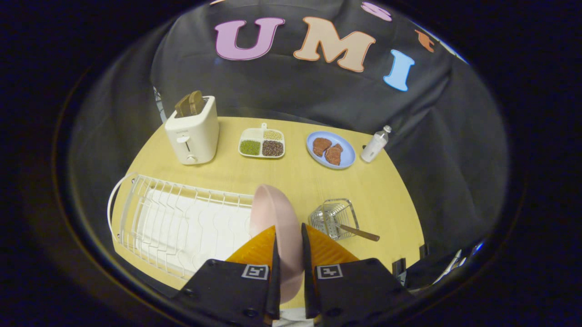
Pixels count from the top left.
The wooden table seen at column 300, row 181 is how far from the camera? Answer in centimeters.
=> The camera is 44.5 cm from the wooden table seen at column 300, row 181.
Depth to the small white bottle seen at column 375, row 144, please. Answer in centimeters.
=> Approximately 50.0 cm.
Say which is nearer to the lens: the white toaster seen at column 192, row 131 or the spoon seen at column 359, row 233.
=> I'd say the spoon.
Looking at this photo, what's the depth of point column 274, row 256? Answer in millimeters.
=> The depth is 85 mm.
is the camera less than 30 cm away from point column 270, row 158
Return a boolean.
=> False
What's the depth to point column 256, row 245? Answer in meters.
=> 0.100 m or so.
